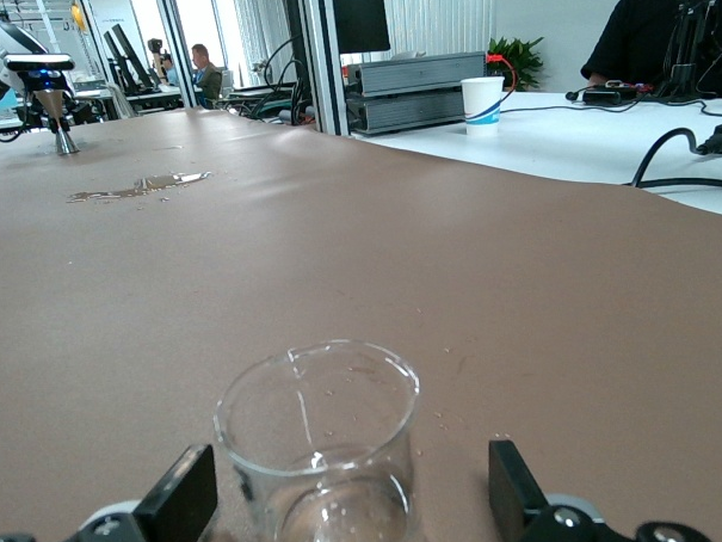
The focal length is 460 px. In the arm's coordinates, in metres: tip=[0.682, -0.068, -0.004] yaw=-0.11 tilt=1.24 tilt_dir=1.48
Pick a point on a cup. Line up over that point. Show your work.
Cup: pixel (313, 424)
Where the gripper would land: (354, 458)
Error right in the image ~ -0.018 m
Error up in the image ~ 0.020 m
Image right, in the arm's axes = (cos(yaw), sin(yaw)) = (cos(-0.11), sin(-0.11)) = (0.994, -0.110)
Image up, in the arm's axes = (-sin(yaw), cos(yaw)) = (0.110, 0.994)
Move = error right * image right + error up * image up = -0.018 * (0.994, -0.110) + 0.020 * (0.110, 0.994) = (-0.016, 0.022) m
Goal = tip + move = (0.682, -0.068) + (-0.016, 0.022) = (0.666, -0.046) m
Distance to move = sqrt((-0.016)**2 + 0.022**2) = 0.027 m
Lined up before moving (within 0.02 m)? 0.027 >= 0.02, so no
